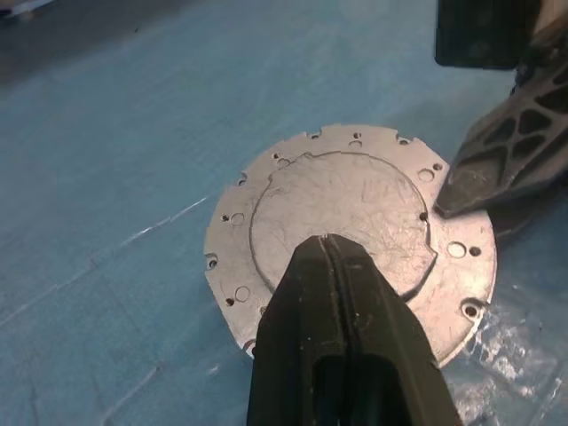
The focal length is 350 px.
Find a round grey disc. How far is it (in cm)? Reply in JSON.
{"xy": [364, 184], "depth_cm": 12.0}
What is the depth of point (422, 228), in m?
0.109
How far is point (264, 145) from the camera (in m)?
0.215
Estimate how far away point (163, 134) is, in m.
0.237
